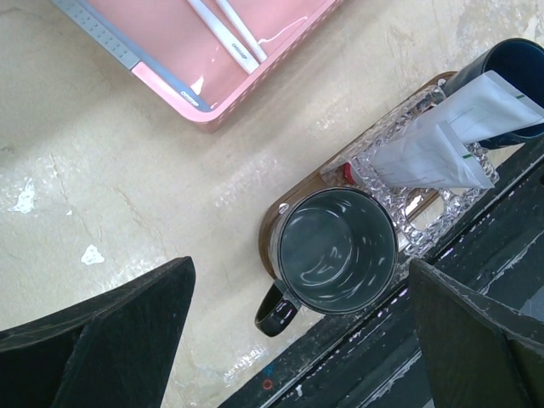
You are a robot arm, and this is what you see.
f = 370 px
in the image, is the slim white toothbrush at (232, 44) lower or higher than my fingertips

The slim white toothbrush at (232, 44) is higher in the image.

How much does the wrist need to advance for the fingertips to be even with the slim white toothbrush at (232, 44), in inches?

Ignoring sideways offset, the slim white toothbrush at (232, 44) is ahead of the fingertips along the tool axis by 11 inches.

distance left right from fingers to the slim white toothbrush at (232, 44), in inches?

The left/right displacement of the slim white toothbrush at (232, 44) relative to the tool tip is 3 inches to the left.

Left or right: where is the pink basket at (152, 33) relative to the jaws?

To bring the tool in line with the pink basket, nudge it left.

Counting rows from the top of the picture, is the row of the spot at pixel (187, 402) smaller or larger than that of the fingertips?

The row number is larger for the spot at pixel (187, 402).

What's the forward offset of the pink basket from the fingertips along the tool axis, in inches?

The forward offset of the pink basket from the gripper's fingertips along the gripper's axis is 10 inches.

